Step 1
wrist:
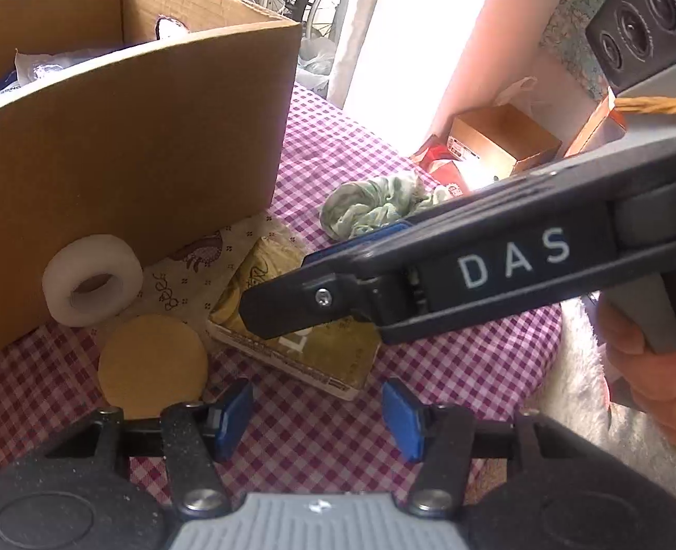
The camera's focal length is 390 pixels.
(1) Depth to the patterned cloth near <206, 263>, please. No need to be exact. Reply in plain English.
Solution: Relative to the camera, the patterned cloth near <206, 263> sits at a depth of 20 centimeters.
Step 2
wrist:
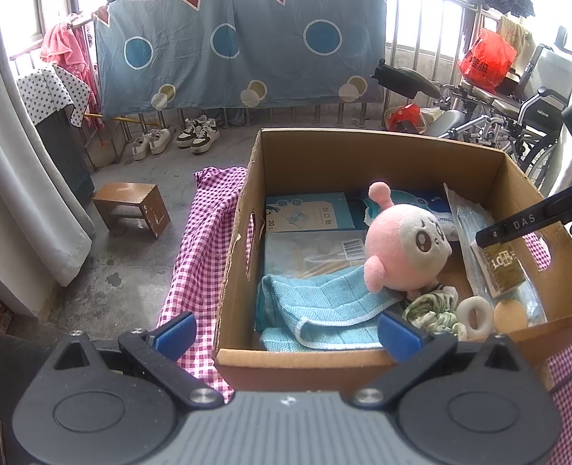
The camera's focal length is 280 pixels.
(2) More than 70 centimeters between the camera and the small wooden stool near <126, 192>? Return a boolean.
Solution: true
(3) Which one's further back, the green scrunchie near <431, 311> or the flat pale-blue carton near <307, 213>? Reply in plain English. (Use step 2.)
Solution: Measured from the camera, the farther of the green scrunchie near <431, 311> and the flat pale-blue carton near <307, 213> is the flat pale-blue carton.
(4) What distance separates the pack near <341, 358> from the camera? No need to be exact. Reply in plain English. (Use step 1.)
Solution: The z-distance from the camera to the pack near <341, 358> is 16 centimeters.
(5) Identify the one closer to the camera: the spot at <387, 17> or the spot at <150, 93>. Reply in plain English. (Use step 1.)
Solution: Of the spot at <150, 93> and the spot at <387, 17>, the one nearer the lens is the spot at <150, 93>.
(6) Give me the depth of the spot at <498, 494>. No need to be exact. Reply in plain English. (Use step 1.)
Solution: From where the picture was taken, the spot at <498, 494> is about 5 centimeters away.
